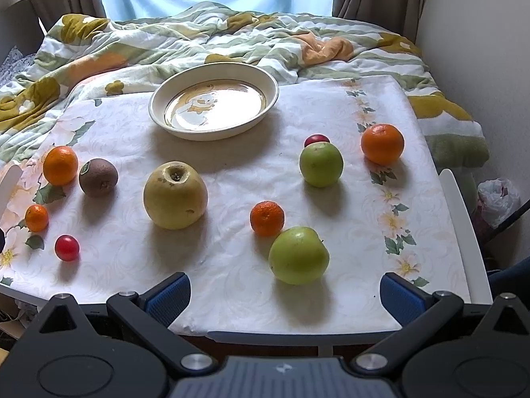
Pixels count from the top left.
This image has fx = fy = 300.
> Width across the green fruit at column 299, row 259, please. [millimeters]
Around 51 millimeters, I'd say.
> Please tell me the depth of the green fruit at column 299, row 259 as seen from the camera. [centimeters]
Estimated at 25.1 centimeters.
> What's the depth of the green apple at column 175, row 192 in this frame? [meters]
About 0.276 meters.
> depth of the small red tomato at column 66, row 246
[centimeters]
26.6 centimeters, roughly.
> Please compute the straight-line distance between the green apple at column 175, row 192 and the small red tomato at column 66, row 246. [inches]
About 5.9 inches apart.
